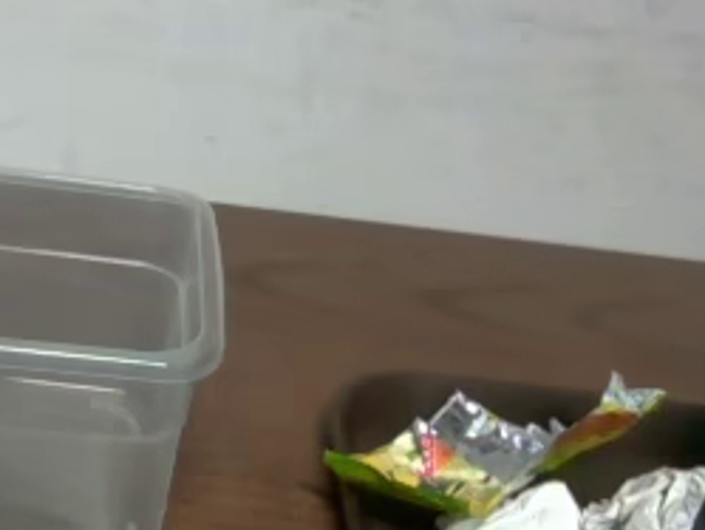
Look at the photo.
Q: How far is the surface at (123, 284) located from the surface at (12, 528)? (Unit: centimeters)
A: 12.2 centimeters
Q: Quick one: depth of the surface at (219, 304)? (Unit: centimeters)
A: The camera is 29.4 centimeters from the surface at (219, 304).
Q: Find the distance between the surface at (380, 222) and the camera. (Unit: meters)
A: I'd estimate 0.643 meters.
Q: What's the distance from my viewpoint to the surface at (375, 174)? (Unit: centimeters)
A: It's about 62.7 centimeters away.
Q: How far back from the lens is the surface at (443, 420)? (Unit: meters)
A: Approximately 0.414 meters.
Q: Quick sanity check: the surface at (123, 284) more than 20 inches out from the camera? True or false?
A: False
